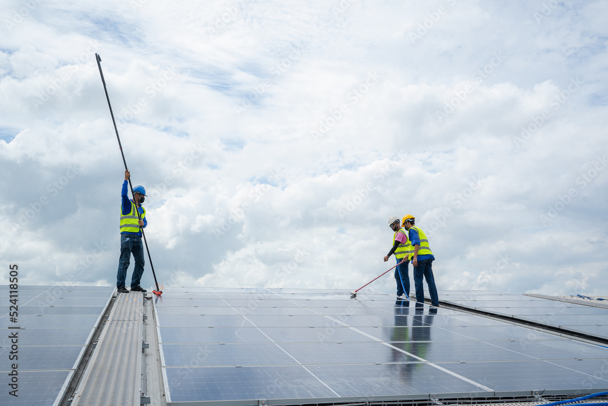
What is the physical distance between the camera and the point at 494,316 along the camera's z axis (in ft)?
32.7

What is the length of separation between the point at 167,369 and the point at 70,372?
0.90 meters

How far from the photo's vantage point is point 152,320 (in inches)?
298

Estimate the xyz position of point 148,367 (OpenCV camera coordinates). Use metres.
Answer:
(-1.66, 1.75, 4.95)

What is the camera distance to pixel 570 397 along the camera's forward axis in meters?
4.73

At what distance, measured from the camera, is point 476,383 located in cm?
480

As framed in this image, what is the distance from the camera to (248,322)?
7.58 m

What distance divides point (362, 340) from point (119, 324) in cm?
365

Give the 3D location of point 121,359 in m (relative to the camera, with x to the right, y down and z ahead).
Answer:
(-2.02, 1.73, 5.15)

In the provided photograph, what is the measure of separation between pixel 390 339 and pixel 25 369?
178 inches

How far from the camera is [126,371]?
4762 mm

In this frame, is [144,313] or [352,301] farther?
[352,301]

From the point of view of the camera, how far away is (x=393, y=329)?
754 centimetres

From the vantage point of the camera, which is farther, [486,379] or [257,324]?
[257,324]

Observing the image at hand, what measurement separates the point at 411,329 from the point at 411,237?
188 inches

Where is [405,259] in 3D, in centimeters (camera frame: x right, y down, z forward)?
(273, 153, 1252)

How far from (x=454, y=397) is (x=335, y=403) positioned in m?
1.20

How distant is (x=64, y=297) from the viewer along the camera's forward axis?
10117 millimetres

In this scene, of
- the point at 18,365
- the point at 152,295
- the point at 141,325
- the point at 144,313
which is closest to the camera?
the point at 18,365

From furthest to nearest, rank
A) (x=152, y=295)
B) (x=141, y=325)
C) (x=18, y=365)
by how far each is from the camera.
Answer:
1. (x=152, y=295)
2. (x=141, y=325)
3. (x=18, y=365)

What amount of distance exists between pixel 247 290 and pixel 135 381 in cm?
860

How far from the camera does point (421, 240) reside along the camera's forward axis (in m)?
12.1

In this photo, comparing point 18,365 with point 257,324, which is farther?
point 257,324
